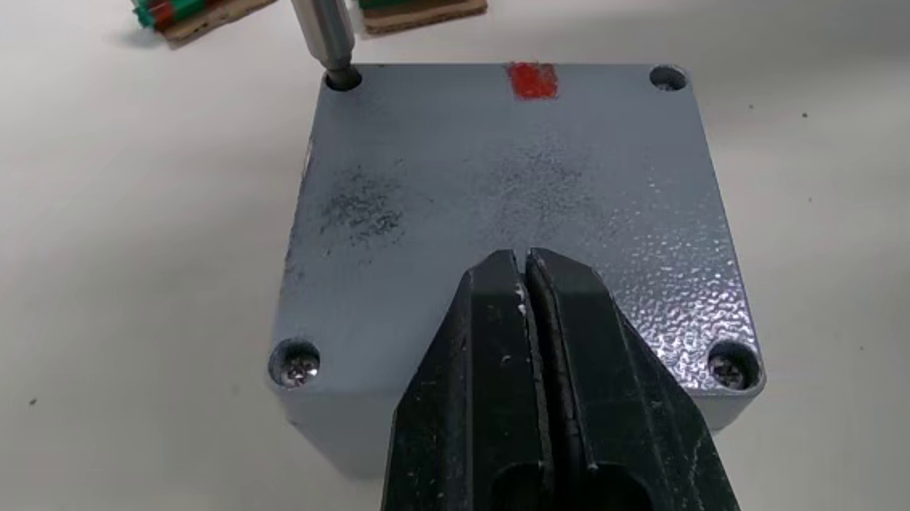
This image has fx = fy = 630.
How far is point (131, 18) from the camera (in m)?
0.213
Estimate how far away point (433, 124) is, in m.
0.119
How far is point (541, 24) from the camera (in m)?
0.209
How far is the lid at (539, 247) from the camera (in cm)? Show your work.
Physical size: about 7.6 cm
Edge pixels: (282, 283), (726, 221)
Size in the image = sqrt((726 - 282)^2 + (283 - 221)^2) = 448 px
Distance from the camera = focal length * physical size / size in the image = 630 * 7.6 / 448 = 10.7 cm
